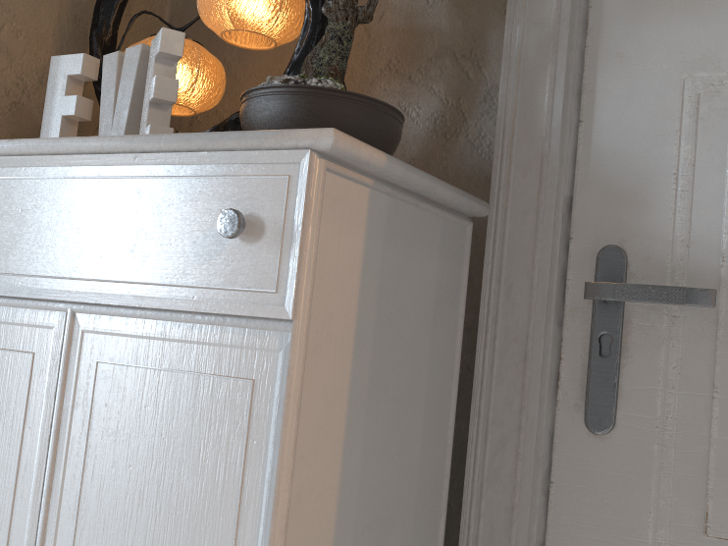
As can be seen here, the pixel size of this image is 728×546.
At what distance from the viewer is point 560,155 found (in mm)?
1069

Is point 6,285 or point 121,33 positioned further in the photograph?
point 121,33

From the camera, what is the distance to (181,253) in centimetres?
87

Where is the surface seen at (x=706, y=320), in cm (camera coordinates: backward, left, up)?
(-98, -40, -6)

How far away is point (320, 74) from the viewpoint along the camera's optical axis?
1015mm

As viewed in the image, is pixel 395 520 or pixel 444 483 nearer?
pixel 395 520

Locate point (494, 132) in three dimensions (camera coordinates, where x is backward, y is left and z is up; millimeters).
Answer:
(-1173, -178, 192)

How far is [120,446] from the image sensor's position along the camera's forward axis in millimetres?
888

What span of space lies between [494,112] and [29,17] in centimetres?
68

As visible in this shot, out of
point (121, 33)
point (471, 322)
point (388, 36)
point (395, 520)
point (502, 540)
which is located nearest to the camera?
point (395, 520)

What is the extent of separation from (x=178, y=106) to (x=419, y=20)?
38 cm

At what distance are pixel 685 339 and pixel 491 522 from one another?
1.06 feet

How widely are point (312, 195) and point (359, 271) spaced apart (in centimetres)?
11

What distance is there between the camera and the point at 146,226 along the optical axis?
90cm

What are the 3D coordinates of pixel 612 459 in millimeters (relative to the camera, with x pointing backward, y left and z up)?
(-1014, -296, -222)

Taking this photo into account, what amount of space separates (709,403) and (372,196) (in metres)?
0.46

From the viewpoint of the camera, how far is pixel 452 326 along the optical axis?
1052mm

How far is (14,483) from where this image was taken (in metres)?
0.96

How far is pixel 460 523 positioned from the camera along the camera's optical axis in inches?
42.0

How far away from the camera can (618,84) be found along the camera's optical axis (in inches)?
41.9

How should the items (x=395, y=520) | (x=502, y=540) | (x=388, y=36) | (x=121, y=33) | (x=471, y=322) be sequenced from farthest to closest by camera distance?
(x=121, y=33)
(x=388, y=36)
(x=471, y=322)
(x=502, y=540)
(x=395, y=520)

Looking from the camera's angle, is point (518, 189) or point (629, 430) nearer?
point (629, 430)

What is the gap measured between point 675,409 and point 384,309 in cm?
37
